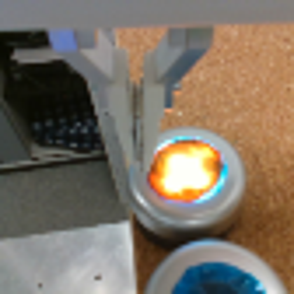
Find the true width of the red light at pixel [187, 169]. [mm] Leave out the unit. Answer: 37
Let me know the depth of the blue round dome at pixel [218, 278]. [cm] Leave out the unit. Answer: 16.4
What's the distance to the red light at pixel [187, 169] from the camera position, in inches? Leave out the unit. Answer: 8.0
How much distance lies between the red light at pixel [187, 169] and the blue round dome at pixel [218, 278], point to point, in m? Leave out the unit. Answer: 0.061
